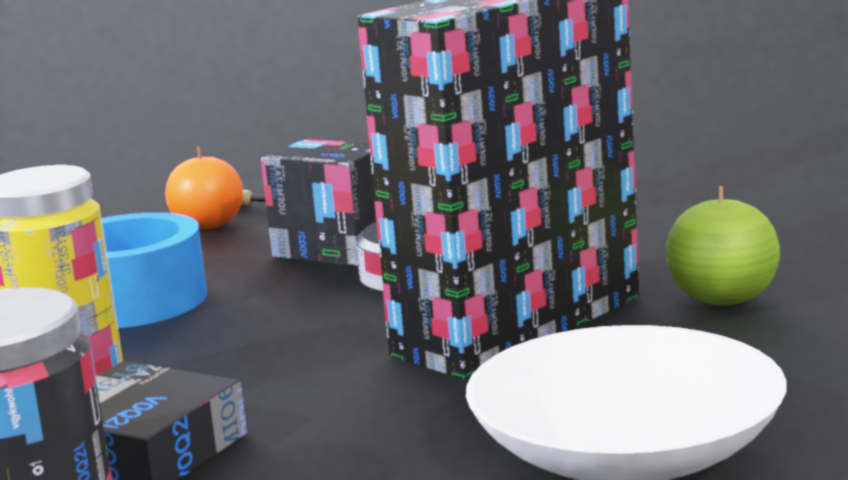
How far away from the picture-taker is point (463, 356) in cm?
83.1

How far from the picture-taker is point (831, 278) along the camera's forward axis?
94.6cm

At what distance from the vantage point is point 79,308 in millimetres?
798

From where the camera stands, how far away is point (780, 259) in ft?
3.243

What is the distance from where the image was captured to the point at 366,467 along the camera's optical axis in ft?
2.425

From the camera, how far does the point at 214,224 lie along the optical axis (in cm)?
115.1

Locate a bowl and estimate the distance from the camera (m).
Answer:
(626, 401), 0.776 m

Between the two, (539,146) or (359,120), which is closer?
(539,146)

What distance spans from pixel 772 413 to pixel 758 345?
169 mm

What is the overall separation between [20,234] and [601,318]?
351mm

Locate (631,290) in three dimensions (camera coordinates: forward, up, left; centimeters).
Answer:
(93.3, -3.2, -13.1)

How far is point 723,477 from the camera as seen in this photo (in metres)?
0.699

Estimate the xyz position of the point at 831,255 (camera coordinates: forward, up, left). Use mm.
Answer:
(988, -10, -272)

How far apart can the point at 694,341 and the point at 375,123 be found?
21.3 centimetres

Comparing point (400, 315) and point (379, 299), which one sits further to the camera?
point (379, 299)

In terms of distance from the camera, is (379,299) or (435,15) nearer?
(435,15)

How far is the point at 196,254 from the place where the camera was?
99.1 centimetres

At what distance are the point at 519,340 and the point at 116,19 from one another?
160.6cm
